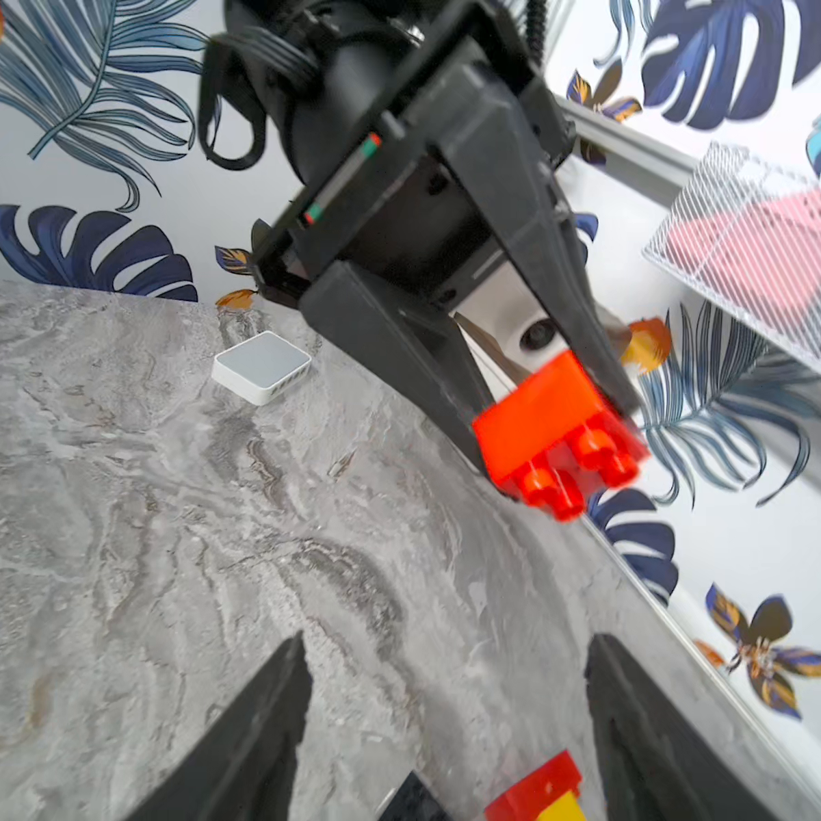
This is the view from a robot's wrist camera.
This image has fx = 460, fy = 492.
Q: Determine if the end effector, advanced 77 millimeters along its pointing direction, would still be short of the red brick at (557,439).
A: No
Q: Tell me the horizontal and vertical moves to align the end effector with the red brick at (557,439).
A: Right 24 millimeters and up 32 millimeters
